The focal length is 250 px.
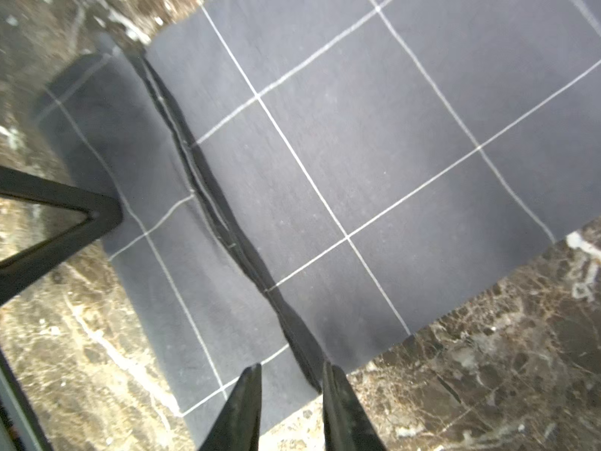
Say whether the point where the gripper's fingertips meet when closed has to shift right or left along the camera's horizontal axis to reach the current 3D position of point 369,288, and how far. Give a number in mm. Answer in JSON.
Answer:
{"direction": "right", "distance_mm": 44}

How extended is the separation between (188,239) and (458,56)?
0.186 meters

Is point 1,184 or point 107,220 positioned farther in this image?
point 107,220

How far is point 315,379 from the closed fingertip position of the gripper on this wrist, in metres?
0.063

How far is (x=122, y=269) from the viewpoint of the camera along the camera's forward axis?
0.162 metres

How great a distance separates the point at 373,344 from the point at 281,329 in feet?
0.177

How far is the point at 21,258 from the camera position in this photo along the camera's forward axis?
4.26 inches

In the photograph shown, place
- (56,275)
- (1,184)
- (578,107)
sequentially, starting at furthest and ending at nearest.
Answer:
1. (56,275)
2. (578,107)
3. (1,184)

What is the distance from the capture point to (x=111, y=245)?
16.2 centimetres

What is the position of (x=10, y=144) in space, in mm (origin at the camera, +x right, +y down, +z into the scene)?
(-215, -56, 177)

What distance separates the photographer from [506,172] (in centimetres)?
14.4

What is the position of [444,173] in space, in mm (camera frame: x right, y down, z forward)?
(80, -27, 146)

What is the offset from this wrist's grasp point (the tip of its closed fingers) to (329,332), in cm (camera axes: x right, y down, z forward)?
(2.1, 0.6, 5.4)

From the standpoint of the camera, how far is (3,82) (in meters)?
0.184

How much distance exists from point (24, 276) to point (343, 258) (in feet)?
0.505

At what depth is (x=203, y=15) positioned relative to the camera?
0.167m

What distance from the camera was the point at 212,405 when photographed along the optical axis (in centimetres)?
15.1

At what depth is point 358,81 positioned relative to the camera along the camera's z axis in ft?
0.498

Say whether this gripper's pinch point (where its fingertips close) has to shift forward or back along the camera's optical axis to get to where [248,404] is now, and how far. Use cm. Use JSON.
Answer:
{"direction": "back", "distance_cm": 2.3}

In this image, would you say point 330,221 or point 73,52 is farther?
point 73,52

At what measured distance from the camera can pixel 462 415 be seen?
141mm

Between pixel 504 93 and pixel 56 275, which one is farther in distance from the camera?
pixel 56 275

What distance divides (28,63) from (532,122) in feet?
1.109

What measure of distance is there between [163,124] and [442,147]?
16.6 cm

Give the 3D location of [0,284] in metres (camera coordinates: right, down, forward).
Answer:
(-0.125, 0.023, 0.098)

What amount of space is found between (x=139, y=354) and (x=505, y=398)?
218 mm

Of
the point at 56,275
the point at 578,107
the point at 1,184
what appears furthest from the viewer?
the point at 56,275
